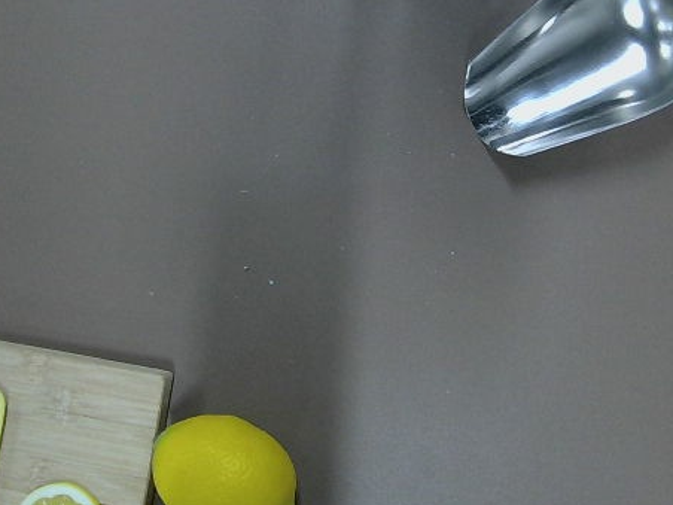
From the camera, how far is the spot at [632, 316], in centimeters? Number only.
42.0

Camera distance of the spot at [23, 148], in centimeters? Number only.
47.1

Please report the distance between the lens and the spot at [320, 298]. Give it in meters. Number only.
0.444

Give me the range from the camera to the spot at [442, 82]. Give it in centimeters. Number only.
43.9

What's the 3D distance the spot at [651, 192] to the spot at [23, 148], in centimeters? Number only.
41.2

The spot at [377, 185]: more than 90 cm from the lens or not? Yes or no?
no

